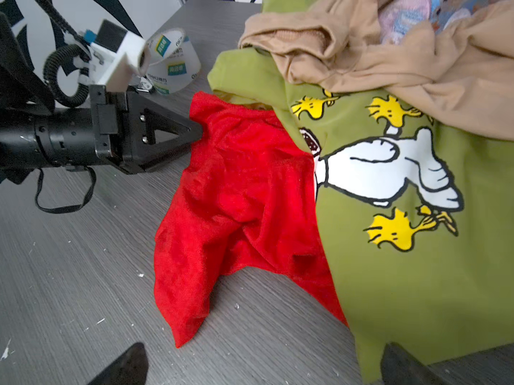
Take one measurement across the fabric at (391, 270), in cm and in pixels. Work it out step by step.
Real span ≈ 17.6 cm
Edge pixels: (361, 370), (437, 121)
Span in pixels = √((437 − 361)² + (370 − 121)²) = 260 px
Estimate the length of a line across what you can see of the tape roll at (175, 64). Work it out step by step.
Real span ≈ 10.0 cm
Edge pixels: (156, 35), (182, 88)
Span in pixels = √((182 − 156)² + (88 − 35)²) = 59 px
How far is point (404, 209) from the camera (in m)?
0.156
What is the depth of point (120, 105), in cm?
24.2
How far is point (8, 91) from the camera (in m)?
0.207
